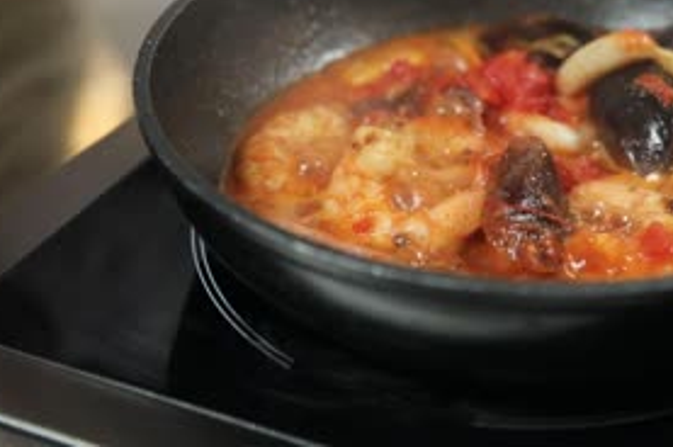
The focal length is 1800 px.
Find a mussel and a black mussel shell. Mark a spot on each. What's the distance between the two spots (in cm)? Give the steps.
Mussel: at (528, 207), depth ≈ 61.6 cm
Black mussel shell: at (538, 37), depth ≈ 74.0 cm
Difference across the image ≈ 6.5 cm
Depth difference = 74.0 − 61.6 = 12.4 cm
Distance = √(difference across the image² + depth difference²) = √(6.5² + 12.4²) = 14.0 cm
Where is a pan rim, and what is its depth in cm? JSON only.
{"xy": [513, 287], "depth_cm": 52.2}
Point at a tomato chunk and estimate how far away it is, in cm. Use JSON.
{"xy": [516, 83], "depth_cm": 71.6}
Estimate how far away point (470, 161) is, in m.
0.671
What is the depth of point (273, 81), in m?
0.733
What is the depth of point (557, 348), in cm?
53.9
